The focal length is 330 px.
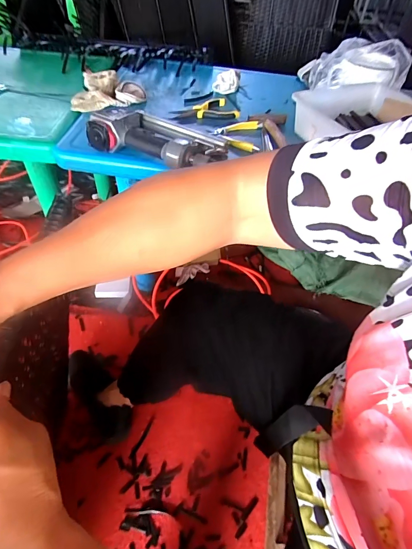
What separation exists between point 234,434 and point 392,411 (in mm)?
651

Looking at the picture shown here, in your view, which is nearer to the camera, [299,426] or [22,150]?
[299,426]

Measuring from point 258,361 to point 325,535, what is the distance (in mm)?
218

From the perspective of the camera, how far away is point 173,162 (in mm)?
625

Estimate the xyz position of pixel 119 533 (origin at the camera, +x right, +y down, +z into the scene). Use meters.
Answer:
(-0.175, 0.528, 0.657)

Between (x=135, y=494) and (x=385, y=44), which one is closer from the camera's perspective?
(x=135, y=494)

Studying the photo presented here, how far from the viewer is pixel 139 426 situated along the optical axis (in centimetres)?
79.2

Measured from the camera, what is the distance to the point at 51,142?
2.317 feet

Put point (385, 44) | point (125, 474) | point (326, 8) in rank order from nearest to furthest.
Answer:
point (125, 474), point (385, 44), point (326, 8)

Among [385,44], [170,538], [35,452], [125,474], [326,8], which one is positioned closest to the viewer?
[35,452]

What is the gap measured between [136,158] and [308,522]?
0.628m

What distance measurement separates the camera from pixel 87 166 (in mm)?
663

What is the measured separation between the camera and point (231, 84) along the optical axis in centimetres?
88.9

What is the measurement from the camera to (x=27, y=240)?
3.775 feet

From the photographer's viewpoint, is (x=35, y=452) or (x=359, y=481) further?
(x=359, y=481)

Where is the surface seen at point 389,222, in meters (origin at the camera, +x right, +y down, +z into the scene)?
(0.122, -0.034, 0.221)

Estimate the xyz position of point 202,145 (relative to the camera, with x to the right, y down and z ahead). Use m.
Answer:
(-0.007, -0.252, 0.662)

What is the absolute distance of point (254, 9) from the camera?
1821 millimetres

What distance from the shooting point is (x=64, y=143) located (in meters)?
0.684

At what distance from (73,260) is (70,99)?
79.3 centimetres

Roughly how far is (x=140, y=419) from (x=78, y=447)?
0.149 m

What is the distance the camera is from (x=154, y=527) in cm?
67.2

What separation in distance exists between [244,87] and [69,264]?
897 mm
